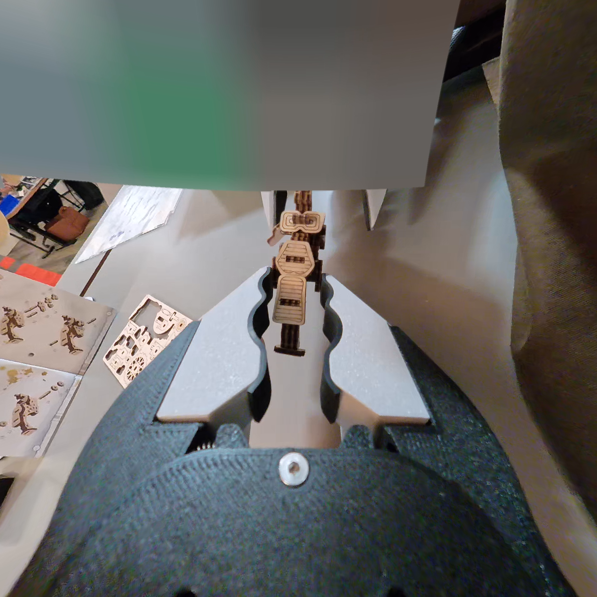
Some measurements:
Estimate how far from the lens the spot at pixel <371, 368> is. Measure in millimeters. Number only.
77
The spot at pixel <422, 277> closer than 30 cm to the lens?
Yes
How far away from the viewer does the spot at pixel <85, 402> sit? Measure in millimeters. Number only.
278
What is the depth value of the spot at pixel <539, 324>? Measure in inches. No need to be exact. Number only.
4
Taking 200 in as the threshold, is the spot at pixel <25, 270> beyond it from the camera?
No
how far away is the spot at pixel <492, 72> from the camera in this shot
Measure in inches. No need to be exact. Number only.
9
